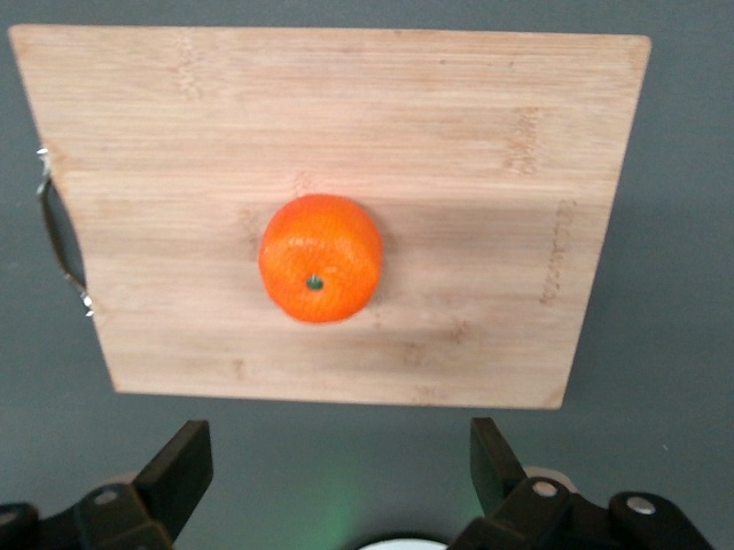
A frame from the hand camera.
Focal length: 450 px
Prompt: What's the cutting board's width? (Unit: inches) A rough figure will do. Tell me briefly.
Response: Approximately 13 in.

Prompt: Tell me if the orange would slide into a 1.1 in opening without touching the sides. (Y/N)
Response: N

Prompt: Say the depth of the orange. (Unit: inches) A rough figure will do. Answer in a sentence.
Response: I'd say 9 in.

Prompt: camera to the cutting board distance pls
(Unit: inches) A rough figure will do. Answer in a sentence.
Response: I'd estimate 10 in.

